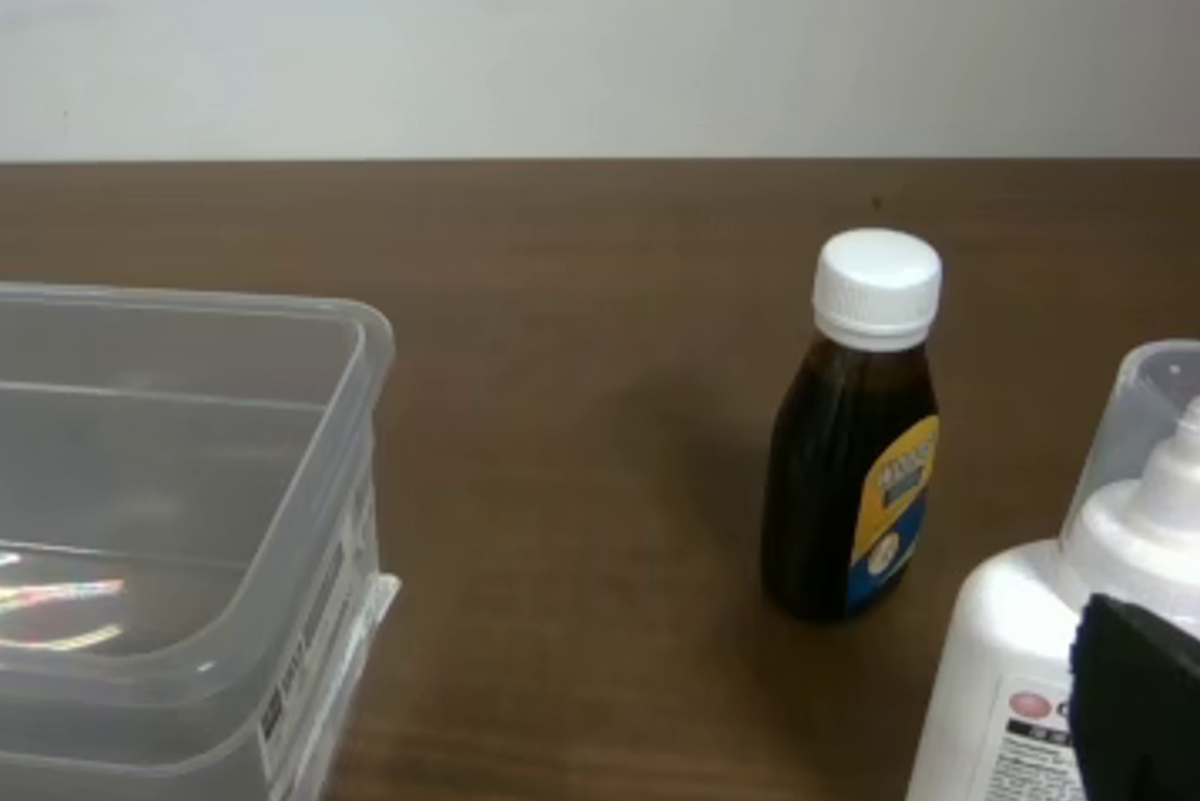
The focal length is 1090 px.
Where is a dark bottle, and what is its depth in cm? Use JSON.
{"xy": [856, 437], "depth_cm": 28.6}
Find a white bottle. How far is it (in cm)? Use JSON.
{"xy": [1017, 658], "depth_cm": 19.4}
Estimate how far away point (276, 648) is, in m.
0.218
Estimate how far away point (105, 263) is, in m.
0.549
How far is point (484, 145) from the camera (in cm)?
63.4
